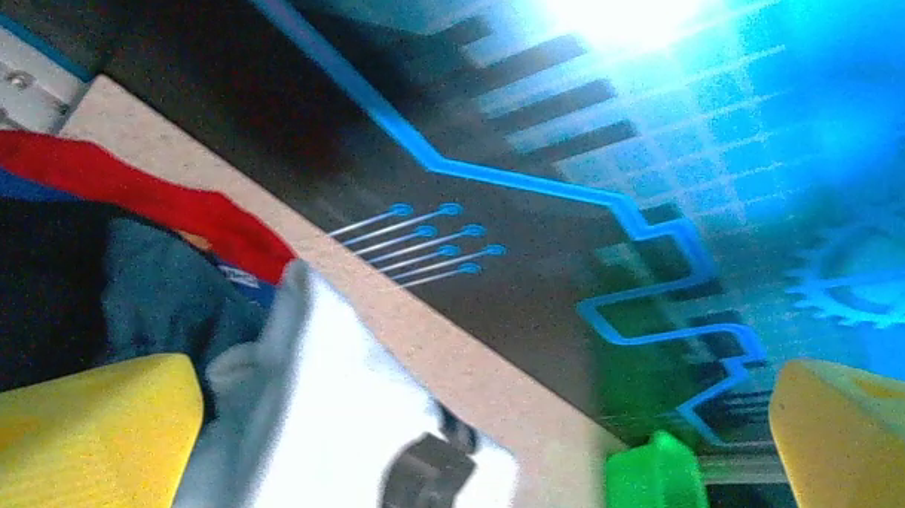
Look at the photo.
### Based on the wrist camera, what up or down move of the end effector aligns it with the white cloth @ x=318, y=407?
125 millimeters down

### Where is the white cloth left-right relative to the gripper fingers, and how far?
70 millimeters left

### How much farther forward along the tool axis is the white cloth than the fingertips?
104 millimeters

